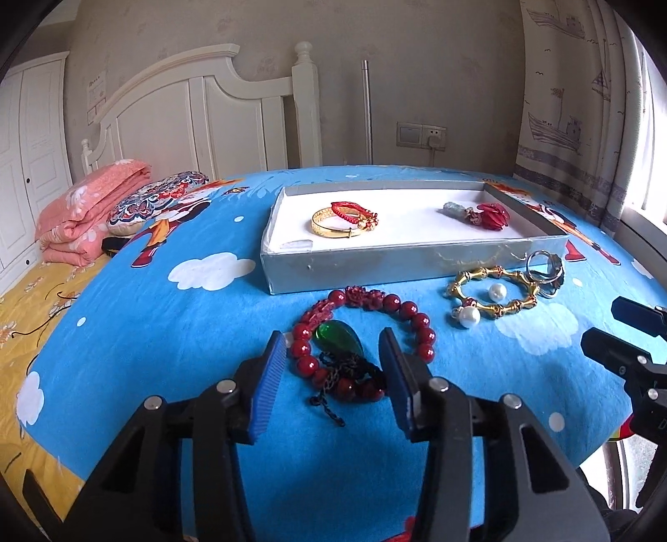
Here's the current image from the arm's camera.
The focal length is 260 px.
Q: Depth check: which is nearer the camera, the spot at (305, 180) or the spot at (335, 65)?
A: the spot at (305, 180)
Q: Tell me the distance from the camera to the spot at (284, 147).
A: 32.8 in
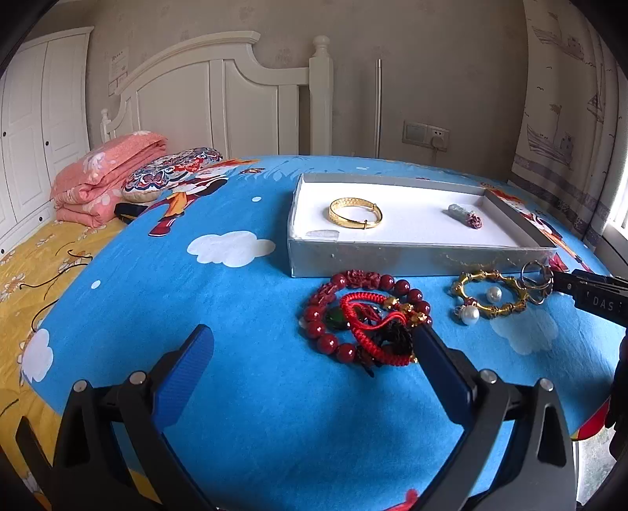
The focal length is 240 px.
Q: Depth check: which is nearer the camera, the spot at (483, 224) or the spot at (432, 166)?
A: the spot at (483, 224)
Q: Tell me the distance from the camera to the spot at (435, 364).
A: 3.2 in
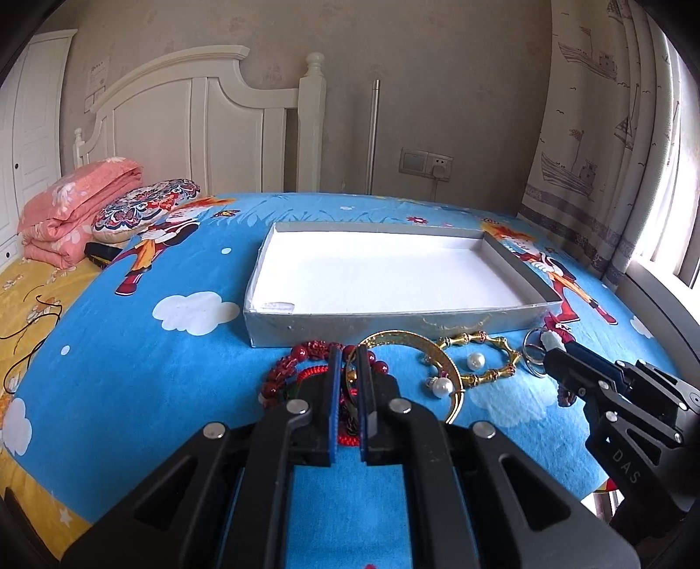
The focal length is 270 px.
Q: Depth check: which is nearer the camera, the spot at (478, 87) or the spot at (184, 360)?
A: the spot at (184, 360)
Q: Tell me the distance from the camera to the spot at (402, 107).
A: 28.6 in
